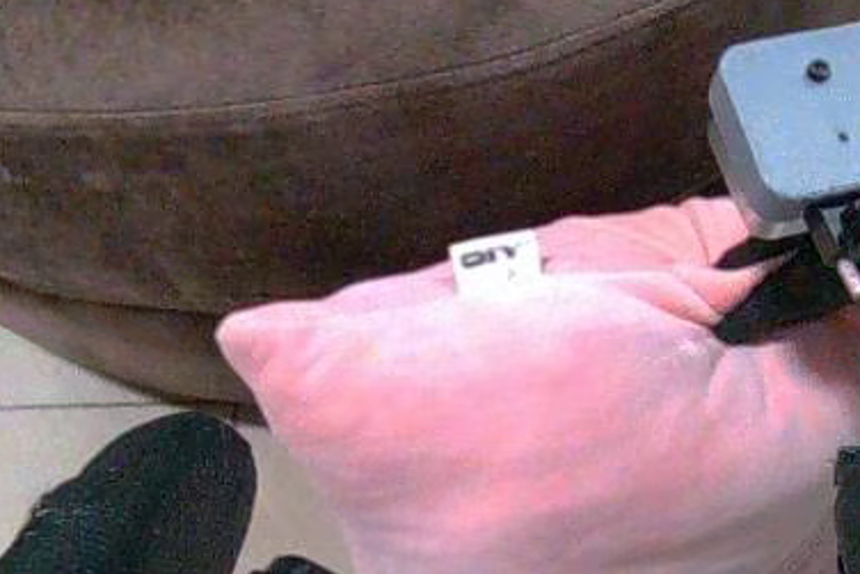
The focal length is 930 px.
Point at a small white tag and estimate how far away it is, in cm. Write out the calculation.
Pixel: (495, 257)
Edges: (455, 271), (538, 255)
Size in the image = √((538 - 455)² + (271 - 255)²) = 85 px
Physical size ≈ 2.9 cm
Distance = focal length × physical size / size in the image = 930 × 2.9 / 85 = 31.7 cm
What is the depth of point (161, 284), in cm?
46.0
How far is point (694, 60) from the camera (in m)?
0.37
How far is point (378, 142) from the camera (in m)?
0.36
